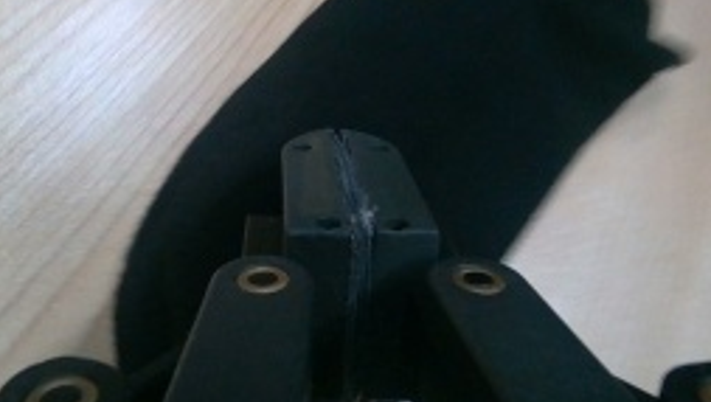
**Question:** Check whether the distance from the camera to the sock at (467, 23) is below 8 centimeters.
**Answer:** no

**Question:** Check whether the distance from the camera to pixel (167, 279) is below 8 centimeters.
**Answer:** no

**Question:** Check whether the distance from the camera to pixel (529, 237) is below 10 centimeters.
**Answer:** no

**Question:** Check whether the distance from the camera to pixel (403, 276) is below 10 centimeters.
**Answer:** yes

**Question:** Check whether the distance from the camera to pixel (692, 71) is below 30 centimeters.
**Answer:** yes

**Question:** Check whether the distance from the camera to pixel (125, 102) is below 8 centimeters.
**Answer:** no

